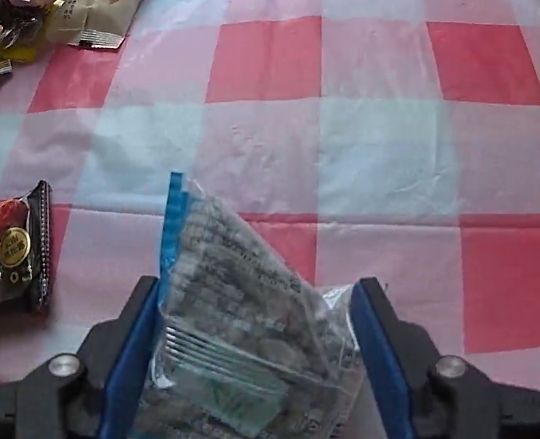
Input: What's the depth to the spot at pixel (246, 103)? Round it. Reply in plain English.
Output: The spot at pixel (246, 103) sits about 19cm away.
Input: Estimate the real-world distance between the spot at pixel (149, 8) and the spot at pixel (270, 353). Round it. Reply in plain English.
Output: I'd say 22cm.
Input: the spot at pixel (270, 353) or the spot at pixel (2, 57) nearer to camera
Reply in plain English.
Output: The closer one is the spot at pixel (270, 353).
